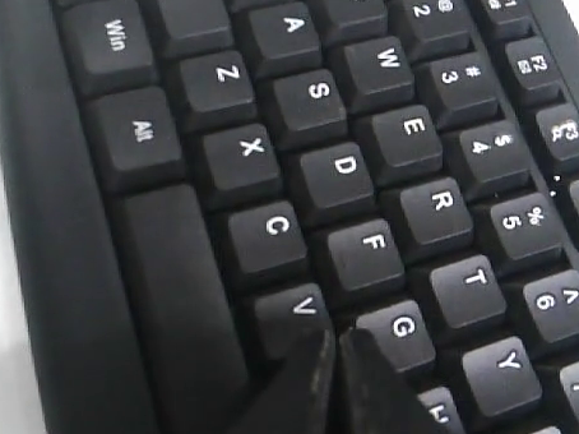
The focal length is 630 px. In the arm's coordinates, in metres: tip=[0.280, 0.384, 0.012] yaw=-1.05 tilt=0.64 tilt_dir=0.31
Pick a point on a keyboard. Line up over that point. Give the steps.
Keyboard: at (265, 148)
Spot straight below the gripper: (330, 409)
Offset right in the picture ≈ -0.014 m
Offset up in the picture ≈ 0.055 m
Picture right, in the arm's axes = (cos(yaw), sin(yaw)) = (cos(-1.05), sin(-1.05)) = (0.498, -0.867)
Picture up, in the arm's axes = (-sin(yaw), cos(yaw)) = (0.867, 0.498)
Move = offset right × picture right + offset up × picture up = -0.014 × (0.498, -0.867) + 0.055 × (0.867, 0.498) = (0.041, 0.040) m
Goal = tip + move = (0.280, 0.384) + (0.041, 0.040) = (0.321, 0.424) m
Distance to move = √(0.041² + 0.040²) = 0.057 m
Already lined up (within 0.02 m)? 0.057 ≥ 0.02, so no
